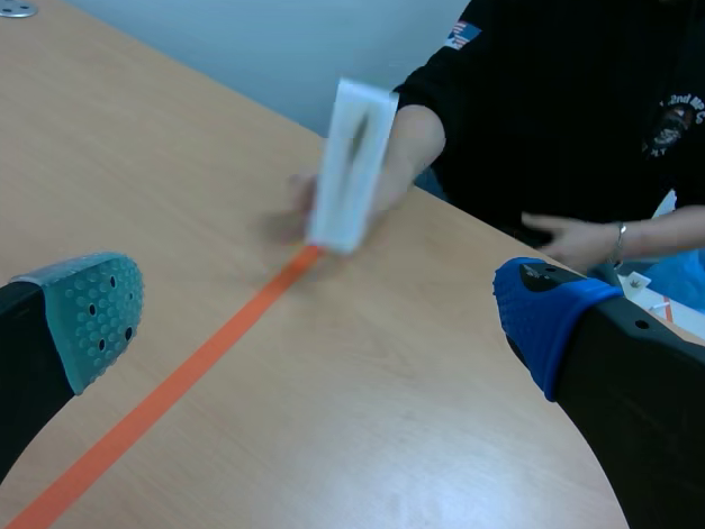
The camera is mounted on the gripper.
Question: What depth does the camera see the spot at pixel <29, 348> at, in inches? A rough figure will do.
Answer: Approx. 3 inches.

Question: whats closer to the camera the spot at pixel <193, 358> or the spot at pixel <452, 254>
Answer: The spot at pixel <193, 358>.

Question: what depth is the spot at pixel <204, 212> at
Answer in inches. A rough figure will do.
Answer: Approx. 20 inches.

